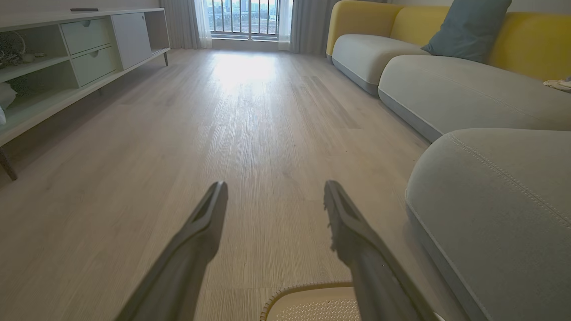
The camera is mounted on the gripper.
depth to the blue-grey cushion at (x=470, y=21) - 1.48 m.
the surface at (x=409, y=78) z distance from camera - 1.38 m.
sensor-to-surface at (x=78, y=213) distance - 0.75 m.
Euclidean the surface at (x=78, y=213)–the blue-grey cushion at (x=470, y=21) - 2.19 m.
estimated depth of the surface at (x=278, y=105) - 1.62 m.
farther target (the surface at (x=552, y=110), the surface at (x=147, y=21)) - The surface at (x=147, y=21).
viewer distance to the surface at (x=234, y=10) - 3.14 m.
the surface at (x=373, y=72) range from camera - 1.77 m.
